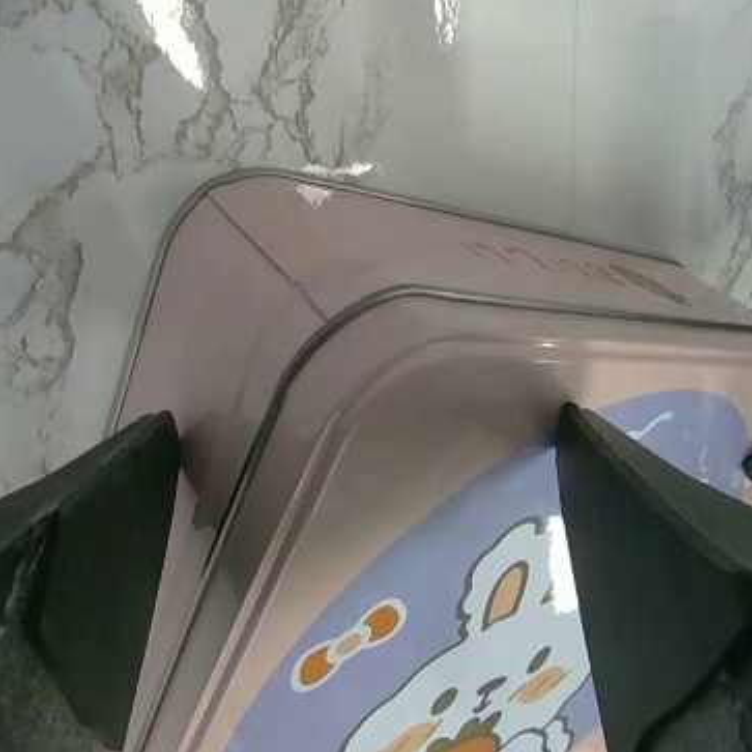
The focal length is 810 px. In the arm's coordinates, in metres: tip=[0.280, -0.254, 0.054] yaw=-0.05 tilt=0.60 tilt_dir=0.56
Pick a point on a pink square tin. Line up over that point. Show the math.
Pink square tin: at (363, 357)
Going straight down, the gripper lands at: (363, 429)
Offset right in the image ≈ -0.007 m
Offset up in the image ≈ 0.027 m
Image right, in the arm's axes = (cos(yaw), sin(yaw)) = (cos(-0.05), sin(-0.05)) = (0.999, -0.050)
Image up, in the arm's axes = (-sin(yaw), cos(yaw)) = (0.050, 0.999)
Move = offset right * image right + offset up * image up = -0.007 * (0.999, -0.050) + 0.027 * (0.050, 0.999) = (-0.006, 0.027) m
New position = tip + move = (0.280, -0.254) + (-0.006, 0.027) = (0.274, -0.227) m
Distance to move = sqrt((-0.006)^2 + 0.027^2) = 0.028 m
Lined up already (within 0.02 m)? 0.028 >= 0.02, so no
